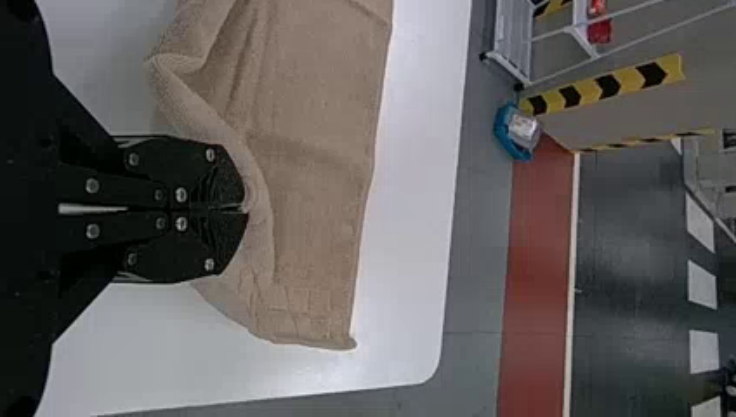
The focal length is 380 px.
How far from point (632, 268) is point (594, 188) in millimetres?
1156

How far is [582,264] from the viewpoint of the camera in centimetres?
283.9

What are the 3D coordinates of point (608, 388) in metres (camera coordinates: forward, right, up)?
(3.044, 1.915, -1.480)

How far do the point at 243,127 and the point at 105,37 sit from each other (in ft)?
0.411

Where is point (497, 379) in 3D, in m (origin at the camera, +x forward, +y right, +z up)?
(2.013, 0.665, -0.928)

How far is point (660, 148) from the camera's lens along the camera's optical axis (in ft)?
14.993

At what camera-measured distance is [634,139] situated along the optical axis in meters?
2.443

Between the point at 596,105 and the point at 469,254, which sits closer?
the point at 469,254

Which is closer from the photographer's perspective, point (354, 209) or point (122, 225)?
point (122, 225)

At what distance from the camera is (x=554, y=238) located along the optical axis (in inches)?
100.80

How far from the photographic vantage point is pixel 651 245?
4082 mm

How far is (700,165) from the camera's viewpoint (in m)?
5.395

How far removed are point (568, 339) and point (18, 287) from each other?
119.81 inches

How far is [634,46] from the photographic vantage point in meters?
1.878

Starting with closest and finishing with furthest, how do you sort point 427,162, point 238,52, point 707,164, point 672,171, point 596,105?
point 238,52 < point 427,162 < point 596,105 < point 672,171 < point 707,164

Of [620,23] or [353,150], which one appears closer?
[353,150]

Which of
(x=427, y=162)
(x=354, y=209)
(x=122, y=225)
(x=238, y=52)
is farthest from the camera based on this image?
(x=427, y=162)

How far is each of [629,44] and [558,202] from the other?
1108 mm

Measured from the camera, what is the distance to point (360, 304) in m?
0.442

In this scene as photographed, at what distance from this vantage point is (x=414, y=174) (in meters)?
0.515

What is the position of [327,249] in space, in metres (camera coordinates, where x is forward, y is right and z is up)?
(0.416, -0.051, -0.047)

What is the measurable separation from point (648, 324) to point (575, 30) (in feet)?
11.289

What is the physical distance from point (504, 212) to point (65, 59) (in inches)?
83.66
